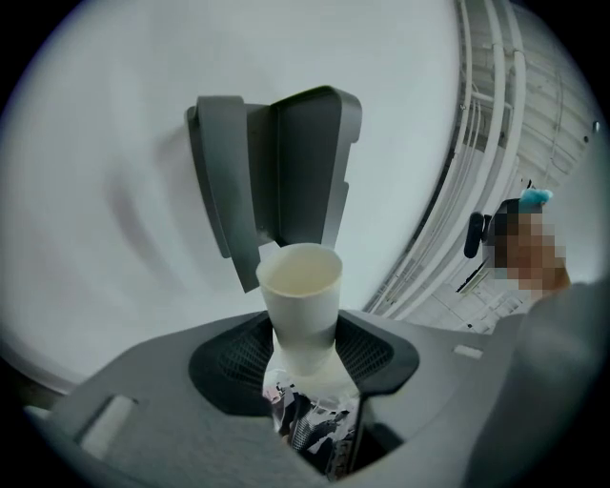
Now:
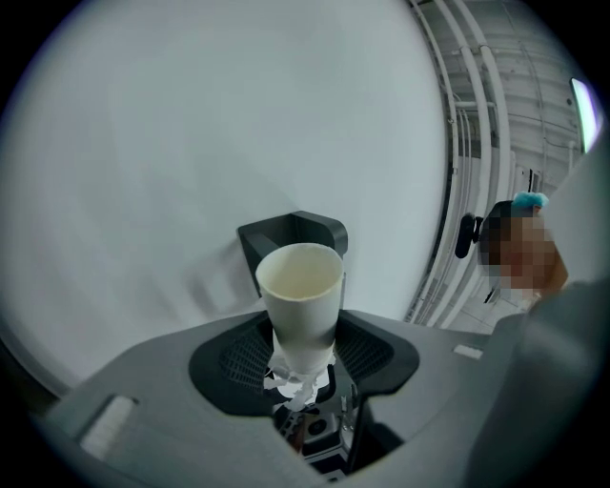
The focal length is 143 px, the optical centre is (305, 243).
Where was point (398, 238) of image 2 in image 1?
[390, 204]
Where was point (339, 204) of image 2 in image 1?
hidden
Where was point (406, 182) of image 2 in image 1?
[409, 144]
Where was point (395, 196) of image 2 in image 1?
[396, 153]
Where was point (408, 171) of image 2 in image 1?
[413, 133]
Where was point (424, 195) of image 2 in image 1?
[422, 169]
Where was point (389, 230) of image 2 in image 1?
[384, 189]
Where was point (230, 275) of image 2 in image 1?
[174, 197]
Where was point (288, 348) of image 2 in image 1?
on the gripper
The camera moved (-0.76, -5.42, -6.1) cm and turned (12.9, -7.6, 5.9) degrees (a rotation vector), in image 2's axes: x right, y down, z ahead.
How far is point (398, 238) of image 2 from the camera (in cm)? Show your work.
Match in image 1: (390, 204)
Lens distortion: too large to triangulate
Depth by eye ≈ 51.1 cm
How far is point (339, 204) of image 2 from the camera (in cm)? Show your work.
Match in image 1: hidden, so can't triangulate
Depth by eye ≈ 27.3 cm
